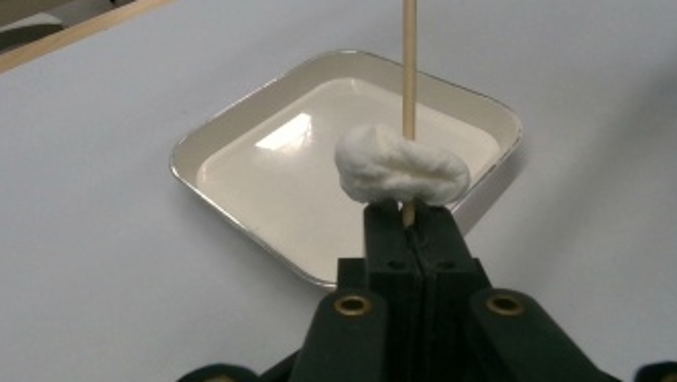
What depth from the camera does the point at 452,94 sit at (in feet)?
0.864

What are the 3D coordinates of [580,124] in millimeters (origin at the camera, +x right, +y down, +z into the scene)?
(143, -39, 254)

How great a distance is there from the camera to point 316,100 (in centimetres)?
29.6

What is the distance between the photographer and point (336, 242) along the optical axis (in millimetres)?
210

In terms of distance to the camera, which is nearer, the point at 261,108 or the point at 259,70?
the point at 261,108

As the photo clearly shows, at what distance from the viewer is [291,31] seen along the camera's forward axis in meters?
0.373

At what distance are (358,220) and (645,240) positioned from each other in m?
0.133

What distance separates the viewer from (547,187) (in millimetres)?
223

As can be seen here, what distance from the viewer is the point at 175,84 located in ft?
1.089

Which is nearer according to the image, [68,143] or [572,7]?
[68,143]

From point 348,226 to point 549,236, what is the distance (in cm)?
9.5

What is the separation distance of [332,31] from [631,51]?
0.728ft

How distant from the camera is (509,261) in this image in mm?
194

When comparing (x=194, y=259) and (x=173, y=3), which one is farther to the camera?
(x=173, y=3)

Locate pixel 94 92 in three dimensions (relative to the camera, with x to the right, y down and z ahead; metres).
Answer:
(-0.179, -0.072, 0.336)

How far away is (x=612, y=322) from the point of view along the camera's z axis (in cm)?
16.8

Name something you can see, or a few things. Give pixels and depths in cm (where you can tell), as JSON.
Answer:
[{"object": "skewer", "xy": [409, 47]}, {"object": "tray", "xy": [263, 179], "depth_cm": 24.7}, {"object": "white marshmallow", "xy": [399, 165], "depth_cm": 9.9}]

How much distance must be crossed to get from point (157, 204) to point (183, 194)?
0.015 m
